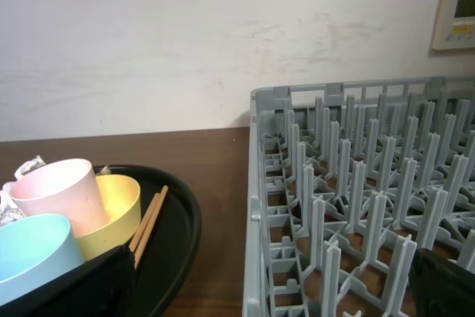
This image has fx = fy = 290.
- fingers to the shallow black tray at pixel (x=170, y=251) forward along the gripper's axis: 17.6 cm
- gripper tip distance to the bowl at pixel (x=34, y=253): 27.1 cm
- sideways move to the shallow black tray: left by 11.2 cm
